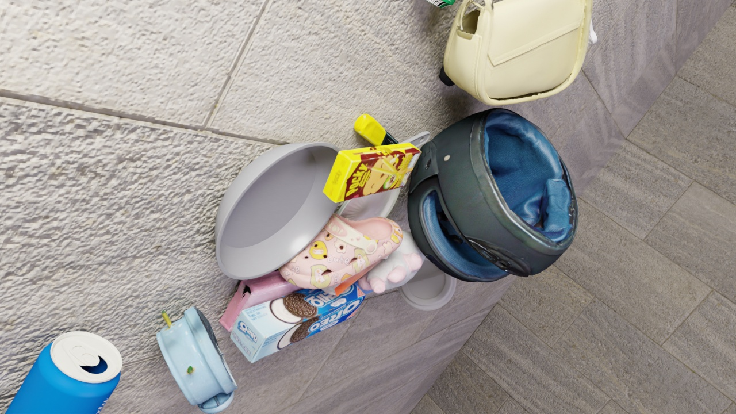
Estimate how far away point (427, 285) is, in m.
1.183
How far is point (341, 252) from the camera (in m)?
0.721
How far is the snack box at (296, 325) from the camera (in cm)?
79.4
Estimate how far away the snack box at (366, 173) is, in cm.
68.0
